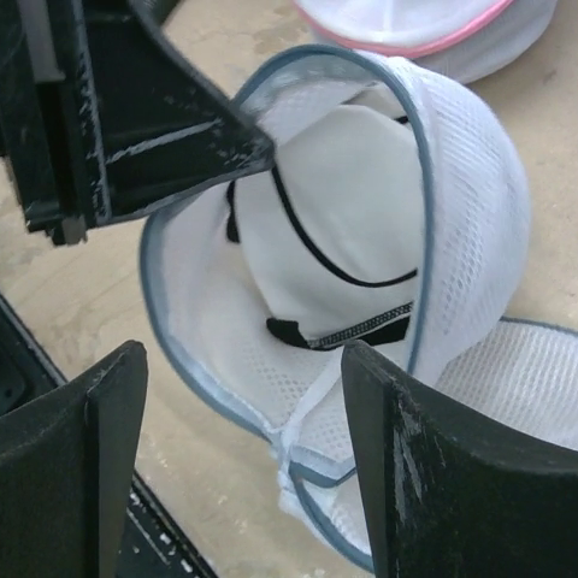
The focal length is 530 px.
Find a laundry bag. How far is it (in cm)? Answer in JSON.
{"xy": [461, 36], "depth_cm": 28.2}
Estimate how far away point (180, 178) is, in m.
0.19
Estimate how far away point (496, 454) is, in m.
0.07
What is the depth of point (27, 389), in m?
0.38
